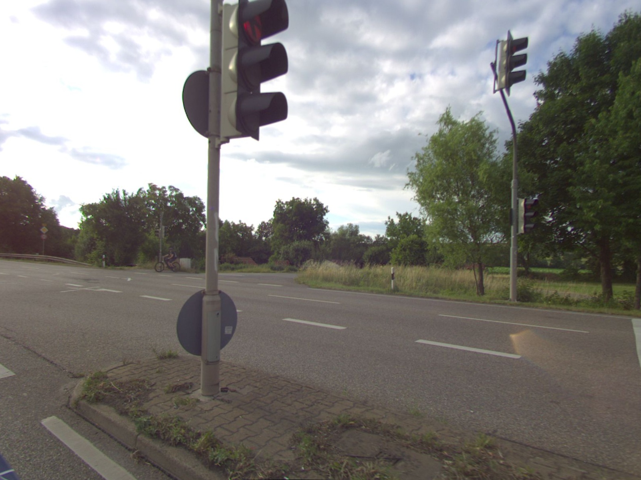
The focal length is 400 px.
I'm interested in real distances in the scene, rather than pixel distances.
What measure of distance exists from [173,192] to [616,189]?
175ft

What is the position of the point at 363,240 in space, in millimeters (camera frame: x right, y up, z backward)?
(8272, -74, -78191)

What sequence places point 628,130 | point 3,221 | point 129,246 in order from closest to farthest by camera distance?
point 628,130, point 129,246, point 3,221

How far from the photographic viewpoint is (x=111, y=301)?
10.8 metres

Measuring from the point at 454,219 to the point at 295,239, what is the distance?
50.4 m

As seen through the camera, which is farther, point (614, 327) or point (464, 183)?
point (464, 183)

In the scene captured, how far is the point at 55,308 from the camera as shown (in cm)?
915

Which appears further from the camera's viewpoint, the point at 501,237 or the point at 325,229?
the point at 325,229

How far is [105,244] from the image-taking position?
126 ft

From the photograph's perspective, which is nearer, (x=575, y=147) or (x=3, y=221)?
(x=575, y=147)

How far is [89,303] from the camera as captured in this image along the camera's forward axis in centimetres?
1033

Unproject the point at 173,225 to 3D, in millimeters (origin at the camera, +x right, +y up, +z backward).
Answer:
(-20722, 2001, -54962)

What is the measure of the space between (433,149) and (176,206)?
47.1 m

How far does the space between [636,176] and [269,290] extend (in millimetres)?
13757

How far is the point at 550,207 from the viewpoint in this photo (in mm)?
18550

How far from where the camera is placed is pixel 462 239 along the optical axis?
20.7 metres

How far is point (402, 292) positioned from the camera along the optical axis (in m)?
16.0

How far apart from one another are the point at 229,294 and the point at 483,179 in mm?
11120

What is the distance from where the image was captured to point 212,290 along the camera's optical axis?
15350mm

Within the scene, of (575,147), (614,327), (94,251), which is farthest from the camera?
(94,251)

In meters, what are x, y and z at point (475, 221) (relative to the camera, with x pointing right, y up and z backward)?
(6.52, 0.77, -17.44)

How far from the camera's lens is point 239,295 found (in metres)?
13.6

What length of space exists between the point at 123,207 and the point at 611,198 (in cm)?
3546
